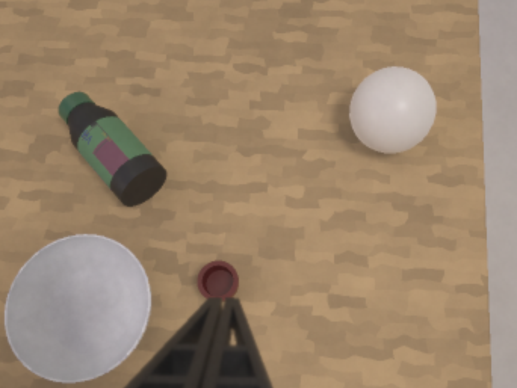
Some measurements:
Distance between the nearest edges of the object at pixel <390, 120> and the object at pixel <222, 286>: 143 millimetres
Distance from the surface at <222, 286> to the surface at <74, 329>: 120 millimetres
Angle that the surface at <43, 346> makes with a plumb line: 54 deg
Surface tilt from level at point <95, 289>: 0 deg
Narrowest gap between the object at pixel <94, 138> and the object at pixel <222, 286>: 82 millimetres
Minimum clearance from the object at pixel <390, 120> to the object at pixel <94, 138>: 155 millimetres
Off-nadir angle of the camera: 22 deg
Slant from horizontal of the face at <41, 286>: 37 deg
